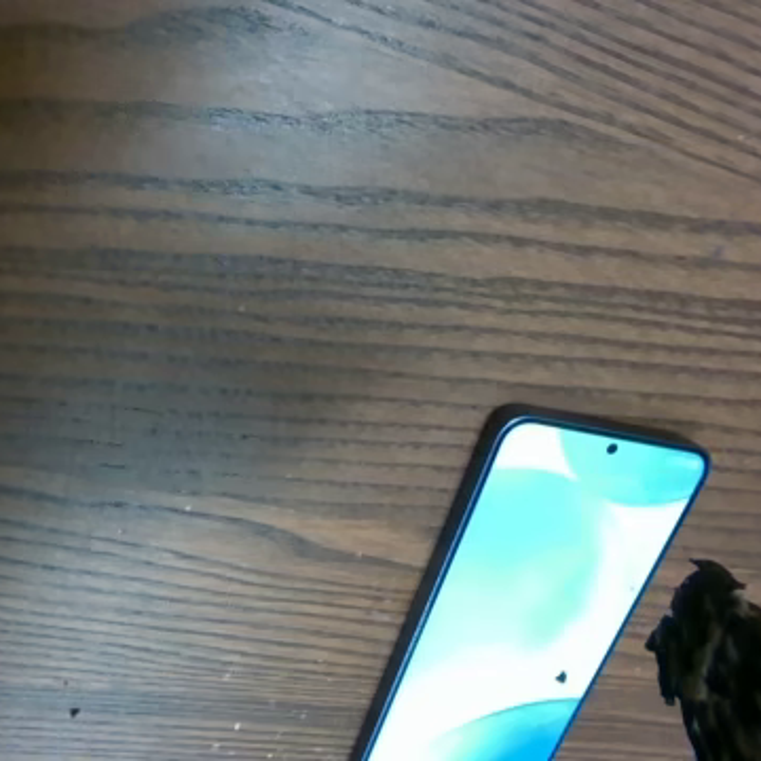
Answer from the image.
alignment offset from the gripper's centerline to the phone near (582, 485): right: 86mm / down: 45mm
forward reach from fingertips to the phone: 99mm
